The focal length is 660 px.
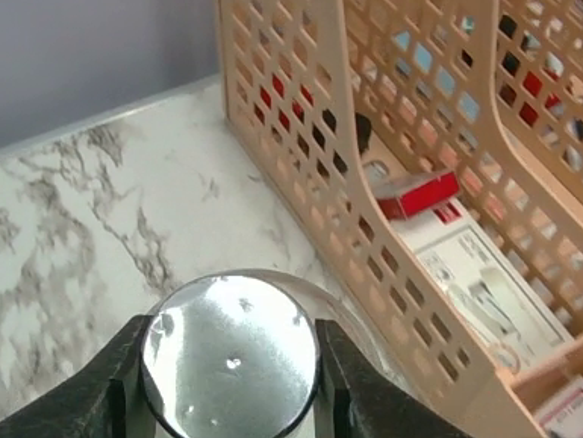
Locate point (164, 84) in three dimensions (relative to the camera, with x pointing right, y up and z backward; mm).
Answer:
(-98, 103, -507)

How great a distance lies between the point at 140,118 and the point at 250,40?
133 mm

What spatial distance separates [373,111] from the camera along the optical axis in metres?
0.443

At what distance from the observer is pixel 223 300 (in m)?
0.125

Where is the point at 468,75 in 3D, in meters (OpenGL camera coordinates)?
(0.089, 0.073, -0.341)

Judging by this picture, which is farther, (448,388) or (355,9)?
(355,9)

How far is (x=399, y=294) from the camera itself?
1.113ft

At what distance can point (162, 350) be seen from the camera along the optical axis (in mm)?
120

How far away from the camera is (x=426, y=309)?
30.7 centimetres

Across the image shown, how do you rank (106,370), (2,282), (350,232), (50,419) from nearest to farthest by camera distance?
1. (50,419)
2. (106,370)
3. (350,232)
4. (2,282)

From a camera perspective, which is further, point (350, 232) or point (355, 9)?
point (355, 9)

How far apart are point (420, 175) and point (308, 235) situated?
3.00 inches

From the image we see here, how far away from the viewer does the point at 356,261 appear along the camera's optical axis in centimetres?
36.0

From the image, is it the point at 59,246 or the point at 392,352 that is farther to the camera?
the point at 59,246

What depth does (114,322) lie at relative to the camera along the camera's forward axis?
0.374m

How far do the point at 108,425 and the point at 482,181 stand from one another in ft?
1.017

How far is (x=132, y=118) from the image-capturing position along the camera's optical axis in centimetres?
46.0

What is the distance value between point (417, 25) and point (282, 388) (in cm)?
29.1

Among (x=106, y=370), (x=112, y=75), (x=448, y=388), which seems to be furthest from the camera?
(x=112, y=75)

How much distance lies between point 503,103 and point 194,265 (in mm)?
234

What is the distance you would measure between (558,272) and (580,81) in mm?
129

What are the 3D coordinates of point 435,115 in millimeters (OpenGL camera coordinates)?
(82, 58, -382)

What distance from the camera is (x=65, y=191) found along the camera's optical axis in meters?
0.423
